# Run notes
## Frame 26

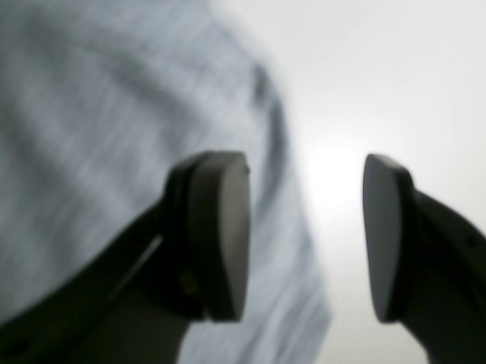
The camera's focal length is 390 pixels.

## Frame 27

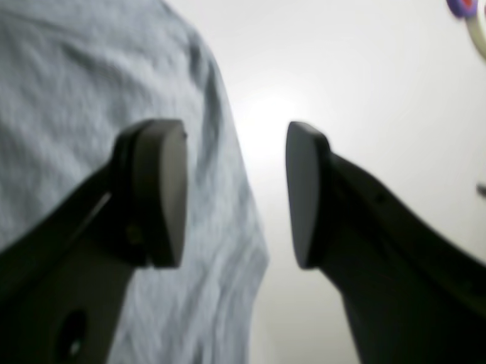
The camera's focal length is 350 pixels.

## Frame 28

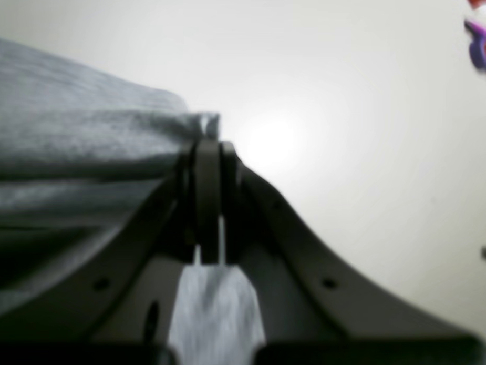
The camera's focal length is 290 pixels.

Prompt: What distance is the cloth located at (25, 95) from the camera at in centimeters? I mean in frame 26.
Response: The camera is 20.0cm from the cloth located at (25, 95).

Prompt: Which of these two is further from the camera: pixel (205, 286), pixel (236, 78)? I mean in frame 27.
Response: Pixel (236, 78) sits farther back.

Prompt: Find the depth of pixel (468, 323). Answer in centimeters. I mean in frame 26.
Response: Estimated at 6.2cm.

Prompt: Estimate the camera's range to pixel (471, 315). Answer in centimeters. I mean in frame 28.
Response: Maybe 38.1cm.

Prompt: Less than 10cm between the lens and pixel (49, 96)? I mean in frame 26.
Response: nope

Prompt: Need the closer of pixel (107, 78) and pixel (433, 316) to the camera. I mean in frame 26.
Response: Pixel (433, 316) is nearer the lens.

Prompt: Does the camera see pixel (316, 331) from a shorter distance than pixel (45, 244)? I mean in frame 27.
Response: nope

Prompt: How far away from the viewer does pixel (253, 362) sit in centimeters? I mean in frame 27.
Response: About 23.6cm from the camera.

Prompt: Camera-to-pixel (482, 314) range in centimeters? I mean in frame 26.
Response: The depth is 5.8cm.

